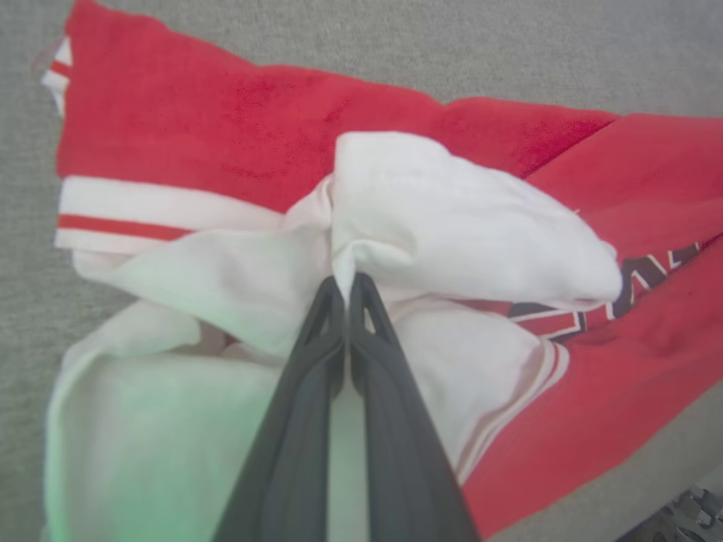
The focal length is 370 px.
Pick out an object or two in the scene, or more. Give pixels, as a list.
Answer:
- white sleeve [453,226]

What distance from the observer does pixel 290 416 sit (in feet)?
0.212

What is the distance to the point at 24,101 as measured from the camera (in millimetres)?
113

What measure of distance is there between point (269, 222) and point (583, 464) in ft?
0.500

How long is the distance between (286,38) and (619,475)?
9.35 inches

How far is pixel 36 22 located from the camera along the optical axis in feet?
0.391

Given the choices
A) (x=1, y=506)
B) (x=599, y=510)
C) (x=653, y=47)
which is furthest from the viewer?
(x=653, y=47)

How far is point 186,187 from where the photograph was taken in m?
0.119

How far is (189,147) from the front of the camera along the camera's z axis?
4.76 inches

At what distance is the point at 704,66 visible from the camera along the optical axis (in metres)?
0.227

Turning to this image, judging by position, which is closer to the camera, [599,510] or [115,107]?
[115,107]

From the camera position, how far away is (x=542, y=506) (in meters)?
0.144

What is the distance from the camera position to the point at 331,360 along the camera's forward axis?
7.7cm

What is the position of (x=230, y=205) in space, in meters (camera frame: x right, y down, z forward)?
(-0.044, -0.022, 0.122)

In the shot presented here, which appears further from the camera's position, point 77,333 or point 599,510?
point 599,510

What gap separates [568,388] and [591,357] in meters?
0.017

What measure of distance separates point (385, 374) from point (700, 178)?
0.211 m

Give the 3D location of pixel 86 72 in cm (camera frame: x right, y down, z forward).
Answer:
(-9.0, -6.5, 11.5)
